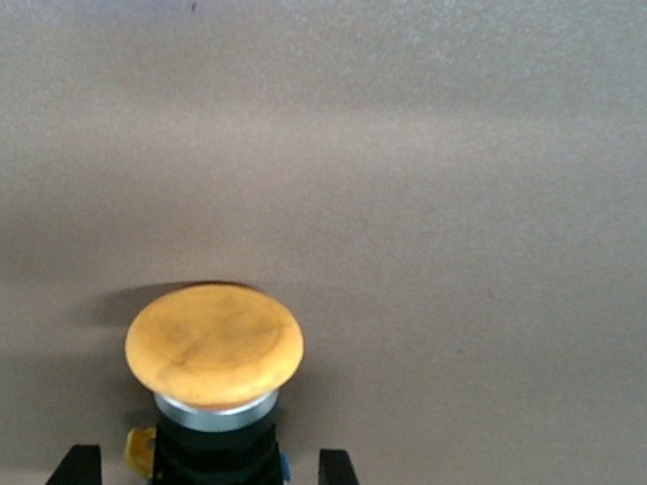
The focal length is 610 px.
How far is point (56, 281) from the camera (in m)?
0.143
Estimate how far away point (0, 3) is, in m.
0.116
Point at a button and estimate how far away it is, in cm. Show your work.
Pixel: (215, 406)
Opposite edges: (125, 347), (303, 347)
Span in pixels = 303 - 125 = 178 px
Physical span ~ 3.9 cm
Depth = focal length * physical span / span in pixels = 610 * 3.9 / 178 = 13.4 cm
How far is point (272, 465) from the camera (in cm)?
14.8
